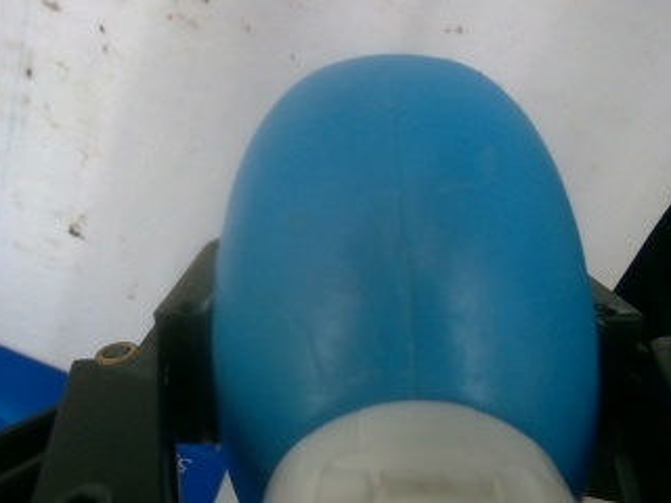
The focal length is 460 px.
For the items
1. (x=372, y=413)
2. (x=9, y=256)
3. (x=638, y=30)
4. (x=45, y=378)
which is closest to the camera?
(x=372, y=413)

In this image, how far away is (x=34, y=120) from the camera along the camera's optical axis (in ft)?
0.694

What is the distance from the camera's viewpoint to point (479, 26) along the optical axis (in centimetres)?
18.9

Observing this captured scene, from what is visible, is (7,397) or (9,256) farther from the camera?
(7,397)

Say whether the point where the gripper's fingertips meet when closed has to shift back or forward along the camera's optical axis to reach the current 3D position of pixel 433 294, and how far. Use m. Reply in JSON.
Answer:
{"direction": "back", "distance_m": 0.047}

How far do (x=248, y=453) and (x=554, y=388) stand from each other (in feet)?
0.148

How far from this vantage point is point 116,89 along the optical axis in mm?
205

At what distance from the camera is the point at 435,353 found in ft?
0.202

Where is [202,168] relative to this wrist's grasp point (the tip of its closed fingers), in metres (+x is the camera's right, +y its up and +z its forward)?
(-0.072, 0.041, 0.103)

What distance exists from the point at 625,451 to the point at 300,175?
0.070 meters

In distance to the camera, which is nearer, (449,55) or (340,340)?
(340,340)

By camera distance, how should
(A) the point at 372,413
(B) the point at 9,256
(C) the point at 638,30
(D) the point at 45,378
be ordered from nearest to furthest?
1. (A) the point at 372,413
2. (C) the point at 638,30
3. (B) the point at 9,256
4. (D) the point at 45,378

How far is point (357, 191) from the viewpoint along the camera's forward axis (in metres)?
0.070

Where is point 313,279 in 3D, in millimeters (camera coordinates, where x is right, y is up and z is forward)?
(-3, -4, 67)

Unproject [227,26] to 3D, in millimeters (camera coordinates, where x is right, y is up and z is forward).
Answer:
(-46, 97, 194)

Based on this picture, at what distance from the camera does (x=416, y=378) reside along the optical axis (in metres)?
0.060

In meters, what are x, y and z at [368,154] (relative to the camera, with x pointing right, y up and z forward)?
(0.005, 0.015, 0.072)

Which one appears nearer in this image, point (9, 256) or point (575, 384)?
point (575, 384)

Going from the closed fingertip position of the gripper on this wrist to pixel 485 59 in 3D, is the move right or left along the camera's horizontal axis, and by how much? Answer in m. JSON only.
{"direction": "right", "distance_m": 0.055}

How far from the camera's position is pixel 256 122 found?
20.6 cm

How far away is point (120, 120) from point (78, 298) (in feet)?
0.324

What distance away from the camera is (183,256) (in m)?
0.229

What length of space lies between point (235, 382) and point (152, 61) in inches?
7.11

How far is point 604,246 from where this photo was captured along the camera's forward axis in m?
0.215

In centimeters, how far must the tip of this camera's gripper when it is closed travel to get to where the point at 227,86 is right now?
13.1

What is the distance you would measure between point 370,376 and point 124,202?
198mm
